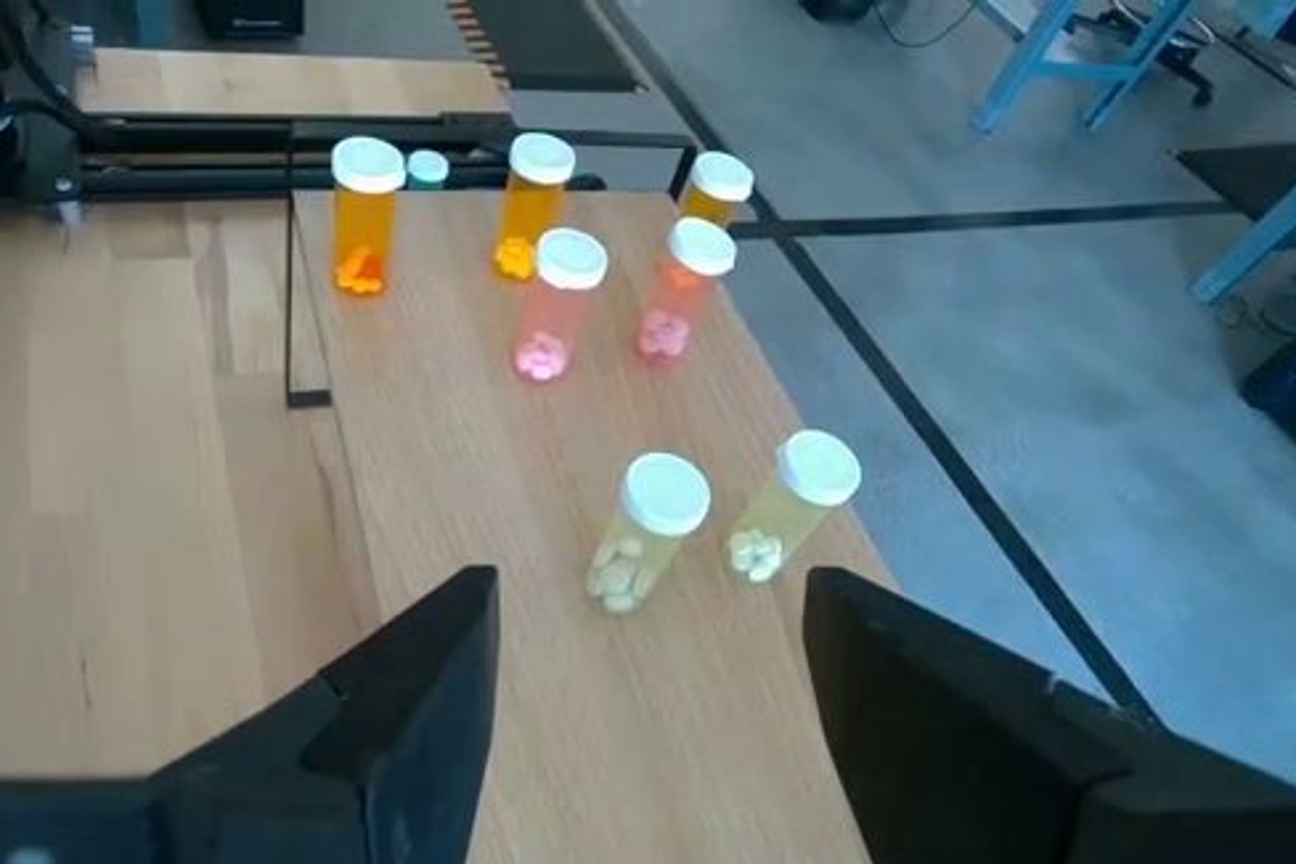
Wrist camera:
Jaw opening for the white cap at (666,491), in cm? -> Roughly 2.6 cm.
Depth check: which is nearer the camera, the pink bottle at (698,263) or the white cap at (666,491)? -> Should be the white cap.
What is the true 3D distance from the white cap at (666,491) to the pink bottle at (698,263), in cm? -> It comes to 12.4 cm.
